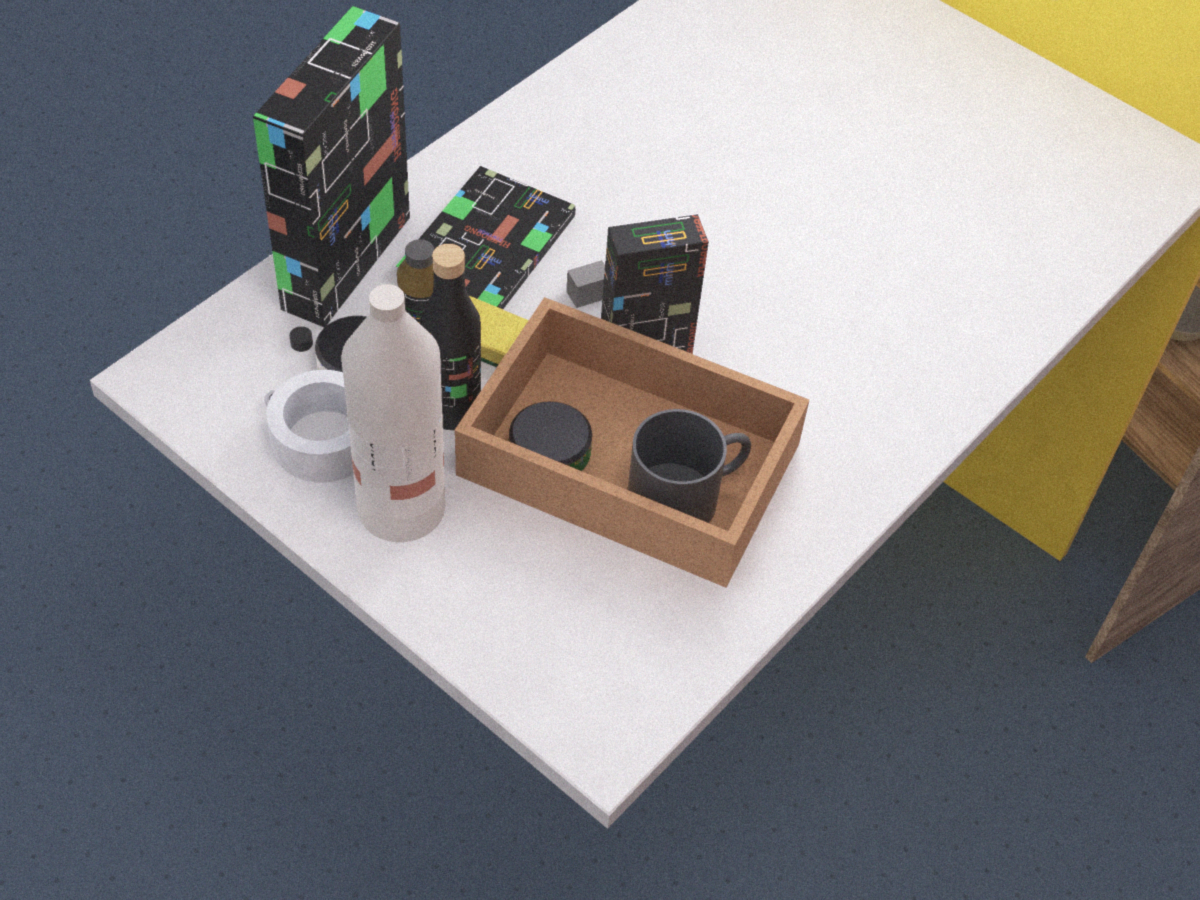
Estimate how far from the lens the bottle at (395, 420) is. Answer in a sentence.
I'd say 1.54 m.

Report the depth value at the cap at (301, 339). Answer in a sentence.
The cap at (301, 339) sits about 1.83 m away.

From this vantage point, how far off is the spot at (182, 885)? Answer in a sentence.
Its depth is about 2.37 m.

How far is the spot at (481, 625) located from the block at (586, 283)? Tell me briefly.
Somewhere around 0.43 m.

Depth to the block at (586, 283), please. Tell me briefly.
Maybe 1.88 m.

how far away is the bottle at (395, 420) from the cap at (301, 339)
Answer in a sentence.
I'd say 0.33 m.

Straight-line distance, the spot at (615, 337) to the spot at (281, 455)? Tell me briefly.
Looks like 0.36 m.

